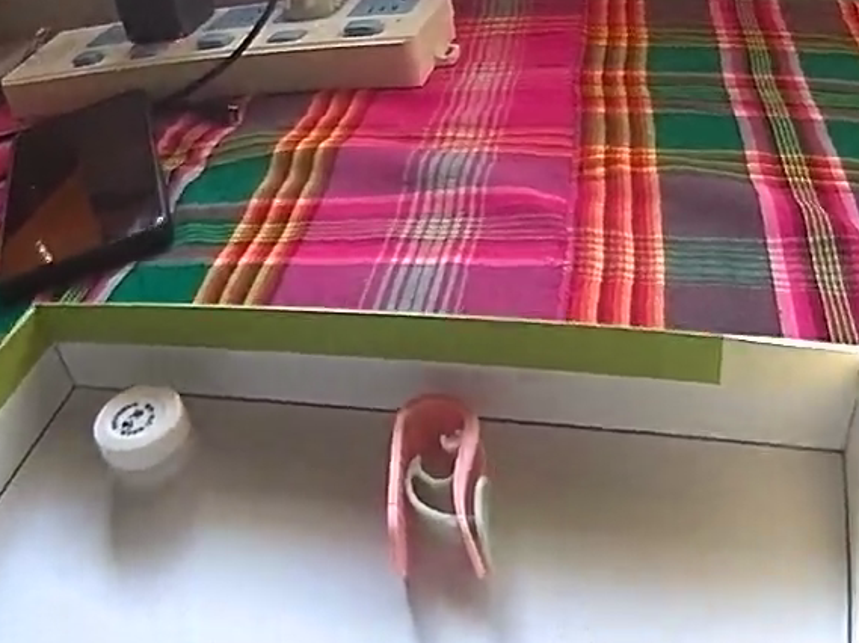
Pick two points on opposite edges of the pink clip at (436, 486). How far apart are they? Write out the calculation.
Actual span ≈ 2.4 cm
Endpoints: (388, 486), (486, 486)
Apparent span = 486 - 388 = 98 px
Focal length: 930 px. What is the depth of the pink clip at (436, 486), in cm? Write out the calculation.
Depth = focal length × actual span / apparent span = 930 × 2.4 / 98 = 22.8 cm
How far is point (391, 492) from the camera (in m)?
0.218
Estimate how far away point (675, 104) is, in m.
0.377
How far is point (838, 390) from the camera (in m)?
0.212
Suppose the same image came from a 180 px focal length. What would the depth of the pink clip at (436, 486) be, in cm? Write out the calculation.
Depth = focal length × actual span / apparent span = 180 × 2.4 / 98 = 4.4 cm
